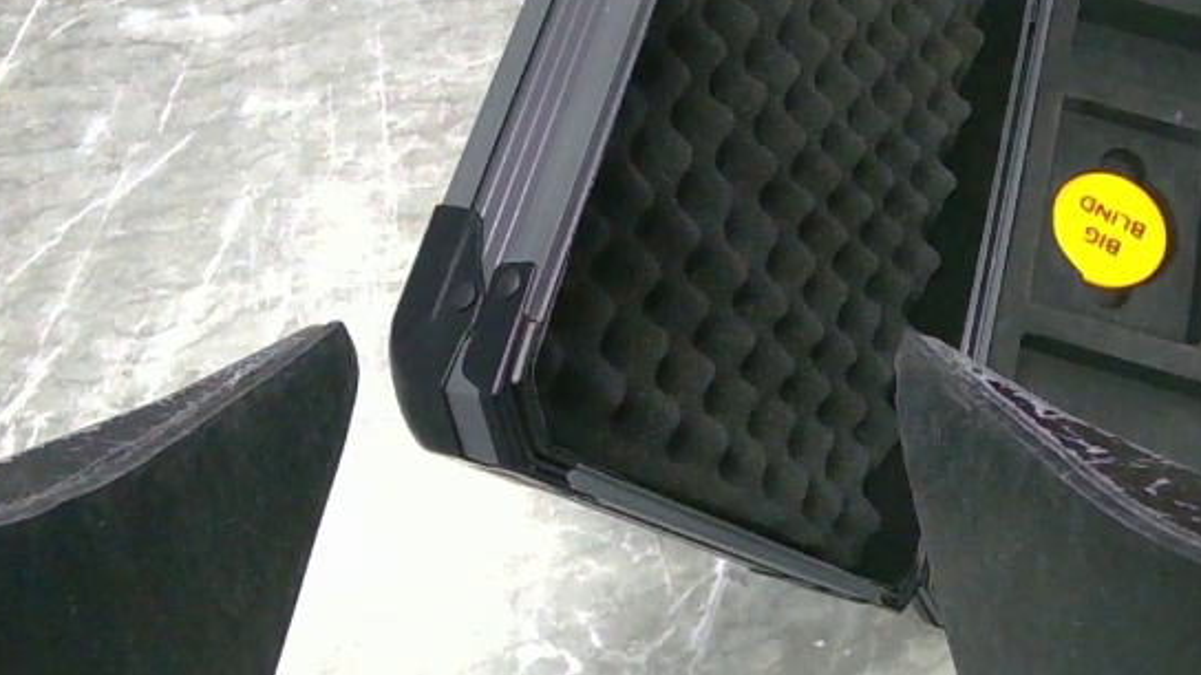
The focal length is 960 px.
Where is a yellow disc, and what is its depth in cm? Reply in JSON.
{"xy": [1107, 217], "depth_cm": 38.6}
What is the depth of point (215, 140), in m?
0.410
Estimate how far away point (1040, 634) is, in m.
0.092
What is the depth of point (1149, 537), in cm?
7.3
